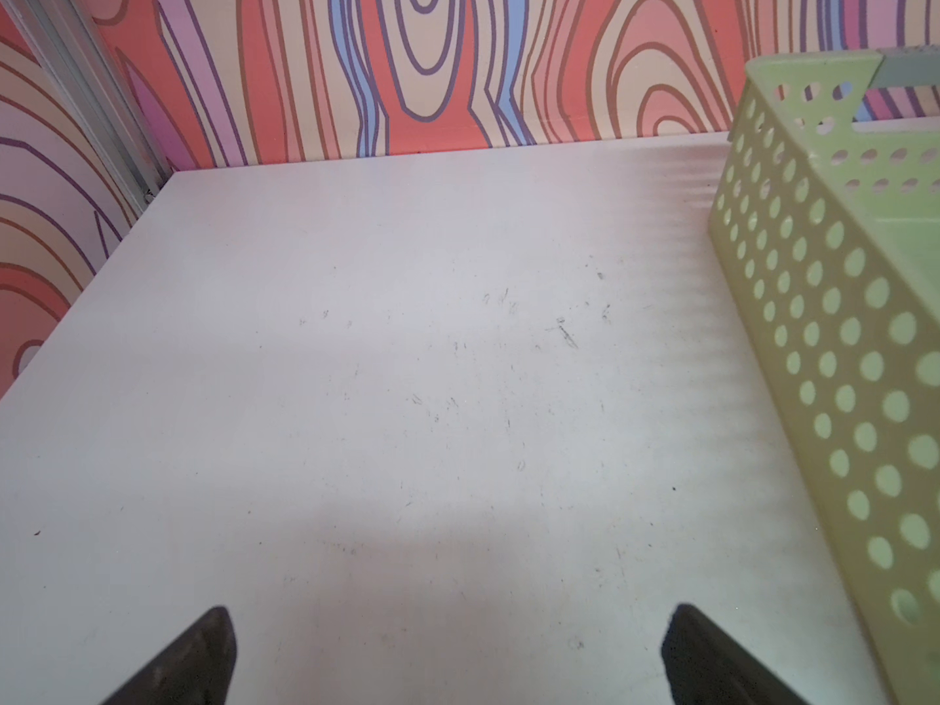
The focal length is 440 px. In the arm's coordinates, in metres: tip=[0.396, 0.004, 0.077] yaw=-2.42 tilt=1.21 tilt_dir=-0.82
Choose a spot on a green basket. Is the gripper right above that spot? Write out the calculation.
Green basket: at (920, 462)
Where the gripper would land: (458, 697)
Error right in the image: about 0.138 m
Error up in the image: about 0.044 m
Image right, in the arm's axes = (cos(yaw), sin(yaw)) = (cos(-2.42), sin(-2.42)) = (-0.751, -0.661)
Image up, in the arm's axes = (-sin(yaw), cos(yaw)) = (0.661, -0.751)
Move = error right * image right + error up * image up = 0.138 * (-0.751, -0.661) + 0.044 * (0.661, -0.751) = (-0.075, -0.124) m
Goal = tip + move = (0.396, 0.004) + (-0.075, -0.124) = (0.321, -0.120) m
Length of the move = sqrt((-0.075)^2 + (-0.124)^2) = 0.145 m
Lined up (within 0.02 m)? 0.145 >= 0.02, so no
